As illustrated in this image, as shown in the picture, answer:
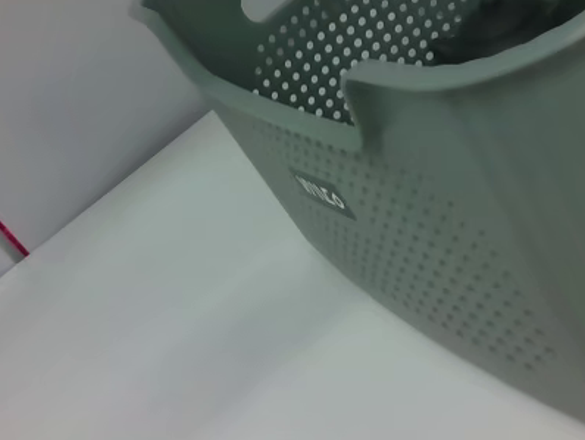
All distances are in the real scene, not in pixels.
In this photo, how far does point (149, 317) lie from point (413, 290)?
27.5cm

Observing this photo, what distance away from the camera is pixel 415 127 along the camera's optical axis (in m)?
0.275

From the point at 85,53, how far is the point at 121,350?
0.318 meters

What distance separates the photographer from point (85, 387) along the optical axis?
1.988ft

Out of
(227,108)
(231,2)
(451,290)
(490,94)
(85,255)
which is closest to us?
(490,94)

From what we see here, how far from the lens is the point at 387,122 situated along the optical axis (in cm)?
28.8

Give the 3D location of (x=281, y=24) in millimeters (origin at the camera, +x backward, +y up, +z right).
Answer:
(-575, 128, -7)

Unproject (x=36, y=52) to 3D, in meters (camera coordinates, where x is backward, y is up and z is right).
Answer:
(-0.792, 0.150, -0.230)

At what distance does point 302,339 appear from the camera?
0.517 m

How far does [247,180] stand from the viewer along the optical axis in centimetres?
70.5

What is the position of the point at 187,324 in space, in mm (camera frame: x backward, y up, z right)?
(-595, -69, -70)

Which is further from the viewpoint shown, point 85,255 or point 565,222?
point 85,255

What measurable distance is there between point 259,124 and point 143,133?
464 millimetres

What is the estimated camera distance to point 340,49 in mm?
593

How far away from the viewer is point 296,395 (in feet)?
1.589

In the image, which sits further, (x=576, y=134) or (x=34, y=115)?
(x=34, y=115)

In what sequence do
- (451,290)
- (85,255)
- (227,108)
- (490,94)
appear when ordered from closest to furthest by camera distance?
1. (490,94)
2. (451,290)
3. (227,108)
4. (85,255)

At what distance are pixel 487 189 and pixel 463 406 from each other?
0.171 metres

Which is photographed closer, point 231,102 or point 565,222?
point 565,222

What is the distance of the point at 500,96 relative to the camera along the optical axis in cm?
23.8

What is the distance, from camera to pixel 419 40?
613 millimetres

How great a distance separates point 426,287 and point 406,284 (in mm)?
23

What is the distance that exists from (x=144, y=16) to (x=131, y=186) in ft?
1.188
